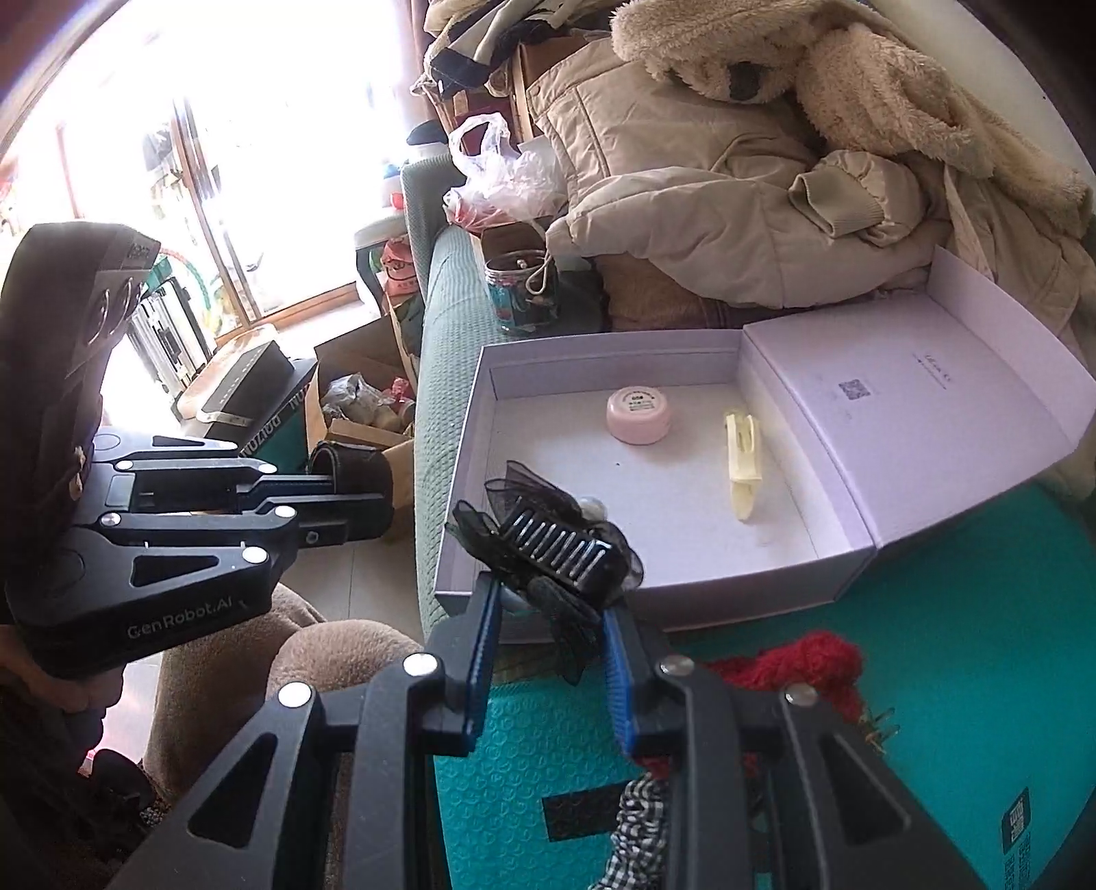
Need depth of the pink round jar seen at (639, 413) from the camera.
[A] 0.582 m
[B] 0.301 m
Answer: [B]
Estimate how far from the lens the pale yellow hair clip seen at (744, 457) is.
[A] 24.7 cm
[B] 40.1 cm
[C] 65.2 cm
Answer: [A]
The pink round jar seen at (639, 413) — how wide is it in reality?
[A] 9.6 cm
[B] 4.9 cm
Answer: [B]
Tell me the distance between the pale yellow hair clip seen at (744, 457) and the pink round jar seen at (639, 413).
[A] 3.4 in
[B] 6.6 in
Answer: [A]
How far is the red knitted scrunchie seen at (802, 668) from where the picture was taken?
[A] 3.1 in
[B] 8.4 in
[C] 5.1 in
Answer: [C]
